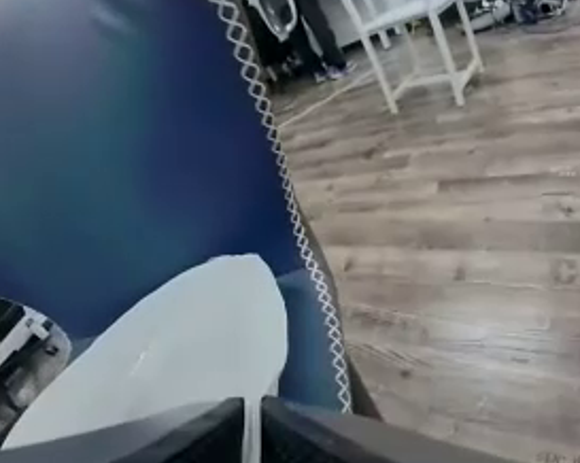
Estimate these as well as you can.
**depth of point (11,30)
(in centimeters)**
18.7 cm.

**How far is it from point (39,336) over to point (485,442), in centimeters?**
193.9 cm.

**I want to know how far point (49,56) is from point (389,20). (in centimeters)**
137.9 cm.

